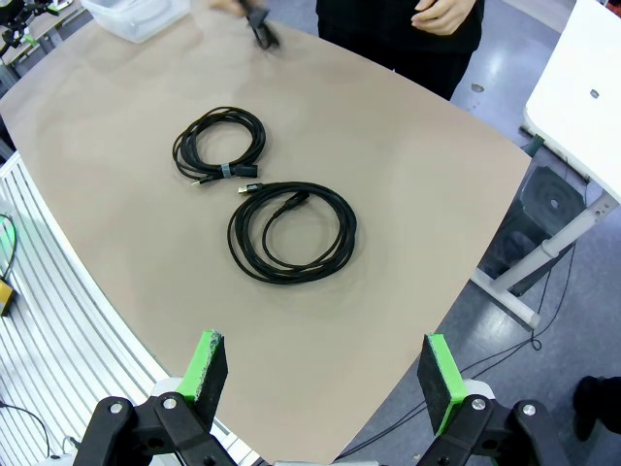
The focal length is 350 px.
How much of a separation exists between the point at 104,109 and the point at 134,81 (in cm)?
8.7

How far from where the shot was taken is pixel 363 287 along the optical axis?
431 millimetres

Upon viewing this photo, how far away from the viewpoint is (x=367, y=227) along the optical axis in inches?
18.21

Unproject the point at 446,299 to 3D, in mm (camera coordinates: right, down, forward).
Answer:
(171, 75, 420)

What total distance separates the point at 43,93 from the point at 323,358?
897mm

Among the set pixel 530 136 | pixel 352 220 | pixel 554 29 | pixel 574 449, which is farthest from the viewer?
pixel 554 29

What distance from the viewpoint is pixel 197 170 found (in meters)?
0.500

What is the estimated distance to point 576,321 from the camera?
114.0 centimetres

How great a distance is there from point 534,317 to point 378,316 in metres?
1.052

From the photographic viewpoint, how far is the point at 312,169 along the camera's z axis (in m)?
0.502

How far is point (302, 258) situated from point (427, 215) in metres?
0.181

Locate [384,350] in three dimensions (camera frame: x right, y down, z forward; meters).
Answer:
(0.087, 0.131, 0.399)

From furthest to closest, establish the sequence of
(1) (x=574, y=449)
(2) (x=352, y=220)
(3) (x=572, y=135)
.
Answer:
(1) (x=574, y=449) > (3) (x=572, y=135) > (2) (x=352, y=220)

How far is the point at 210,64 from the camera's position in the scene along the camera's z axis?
24.19 inches

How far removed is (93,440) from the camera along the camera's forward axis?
6.9cm

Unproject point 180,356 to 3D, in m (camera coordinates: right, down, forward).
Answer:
(-0.164, 0.146, 0.406)

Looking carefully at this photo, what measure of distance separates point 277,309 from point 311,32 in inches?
79.39

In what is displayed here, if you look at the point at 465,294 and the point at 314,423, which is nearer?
the point at 314,423

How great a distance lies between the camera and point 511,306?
1147 mm

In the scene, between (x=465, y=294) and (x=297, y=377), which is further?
(x=465, y=294)

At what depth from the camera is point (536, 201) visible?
3.167 ft

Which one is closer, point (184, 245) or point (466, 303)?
point (184, 245)

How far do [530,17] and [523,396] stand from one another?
2649 mm
